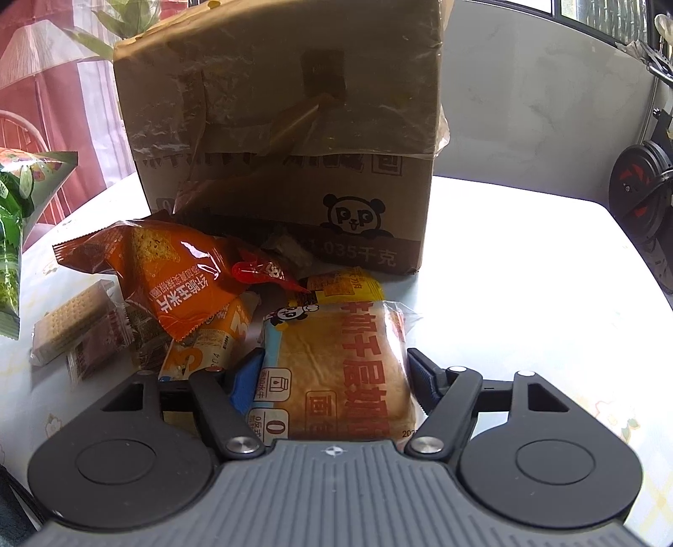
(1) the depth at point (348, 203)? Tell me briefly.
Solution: 22.3 cm from the camera.
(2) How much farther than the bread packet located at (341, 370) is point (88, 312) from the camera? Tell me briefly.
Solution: Point (88, 312) sits 8.7 cm further back.
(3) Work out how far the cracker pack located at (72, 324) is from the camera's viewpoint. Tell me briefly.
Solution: It's roughly 19.8 cm from the lens.
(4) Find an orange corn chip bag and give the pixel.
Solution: (168, 274)
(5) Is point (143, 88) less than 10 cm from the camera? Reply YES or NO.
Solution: NO.
